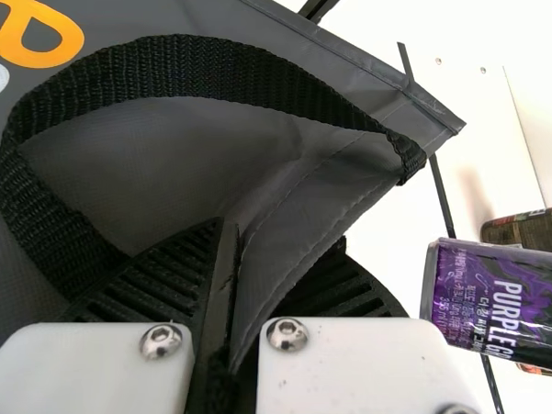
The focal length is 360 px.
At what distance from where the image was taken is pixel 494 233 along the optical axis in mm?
526

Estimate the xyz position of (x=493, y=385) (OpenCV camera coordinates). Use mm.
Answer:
(293, 240, 490)

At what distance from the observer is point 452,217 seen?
20.53 inches

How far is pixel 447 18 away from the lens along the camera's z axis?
51.2 cm

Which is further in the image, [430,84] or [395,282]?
[430,84]

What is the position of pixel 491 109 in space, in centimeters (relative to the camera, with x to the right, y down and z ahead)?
(39.3, -17.7, 64.8)

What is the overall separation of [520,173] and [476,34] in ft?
0.85

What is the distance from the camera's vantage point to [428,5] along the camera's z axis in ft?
1.55

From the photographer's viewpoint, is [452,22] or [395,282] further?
[452,22]

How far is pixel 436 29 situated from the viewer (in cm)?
53.6

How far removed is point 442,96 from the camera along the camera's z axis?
577mm

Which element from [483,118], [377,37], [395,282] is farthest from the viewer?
[483,118]

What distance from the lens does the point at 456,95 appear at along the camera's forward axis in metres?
0.60

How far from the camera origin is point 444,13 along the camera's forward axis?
497mm

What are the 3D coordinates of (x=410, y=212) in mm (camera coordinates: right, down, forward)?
(178, 7, 478)

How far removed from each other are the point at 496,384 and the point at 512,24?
1.778 ft

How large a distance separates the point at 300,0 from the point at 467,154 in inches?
14.27

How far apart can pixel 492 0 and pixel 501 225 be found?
31.6 cm

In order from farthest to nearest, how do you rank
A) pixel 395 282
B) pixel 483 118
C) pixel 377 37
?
pixel 483 118 → pixel 377 37 → pixel 395 282

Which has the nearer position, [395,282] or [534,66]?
[395,282]

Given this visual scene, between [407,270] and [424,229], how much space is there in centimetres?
7.0

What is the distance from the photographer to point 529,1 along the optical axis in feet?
1.67

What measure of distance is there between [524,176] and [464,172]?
18.4cm
